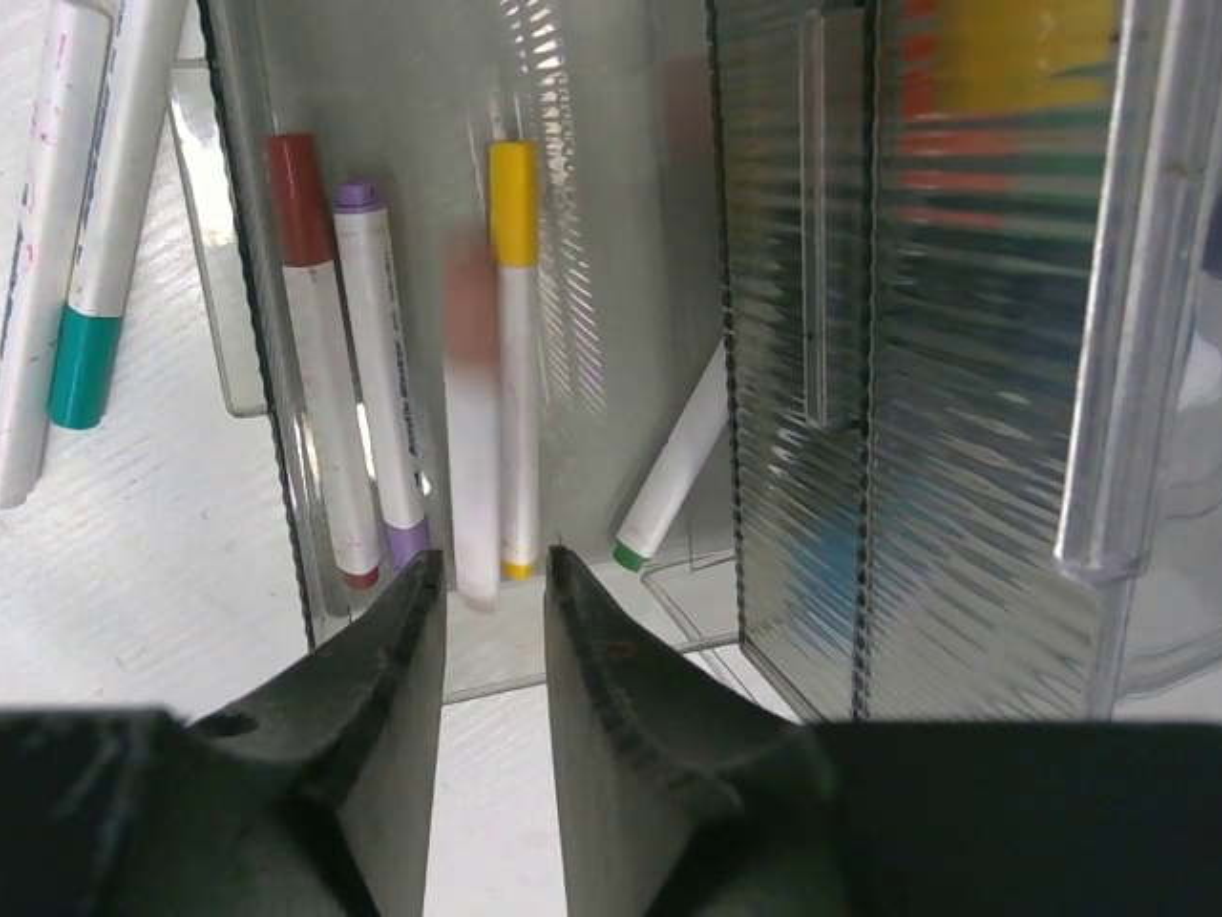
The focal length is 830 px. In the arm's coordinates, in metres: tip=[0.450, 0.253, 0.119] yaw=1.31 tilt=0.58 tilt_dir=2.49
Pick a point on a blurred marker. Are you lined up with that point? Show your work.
Blurred marker: pixel (470, 440)
Going straight down, the gripper lands at: (419, 423)
Offset right in the picture ≈ 0.014 m
Offset up in the picture ≈ -0.006 m
Picture right, in the arm's axes = (cos(yaw), sin(yaw)) = (cos(1.31), sin(1.31)) = (0.258, 0.966)
Picture up, in the arm's axes = (-sin(yaw), cos(yaw)) = (-0.966, 0.258)
Move = offset right × picture right + offset up × picture up = 0.014 × (0.258, 0.966) + (-0.006) × (-0.966, 0.258) = (0.009, 0.012) m
Target = tip + move = (0.450, 0.253) + (0.009, 0.012) = (0.459, 0.265) m
Distance to move = √(0.009² + 0.012²) = 0.015 m
Lined up (within 0.02 m)? 0.015 < 0.02, so yes
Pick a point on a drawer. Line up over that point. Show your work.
Drawer: pixel (608, 285)
Going straight down, the gripper lands at: (419, 423)
Offset right in the picture ≈ 0.056 m
Offset up in the picture ≈ 0.036 m
Picture right, in the arm's axes = (cos(yaw), sin(yaw)) = (cos(1.31), sin(1.31)) = (0.258, 0.966)
Picture up, in the arm's axes = (-sin(yaw), cos(yaw)) = (-0.966, 0.258)
Move = offset right × picture right + offset up × picture up = 0.056 × (0.258, 0.966) + 0.036 × (-0.966, 0.258) = (-0.020, 0.063) m
Target = tip + move = (0.450, 0.253) + (-0.020, 0.063) = (0.430, 0.316) m
Distance to move = √((-0.020)² + 0.063²) = 0.066 m
Already lined up (within 0.02 m)? 0.066 ≥ 0.02, so no
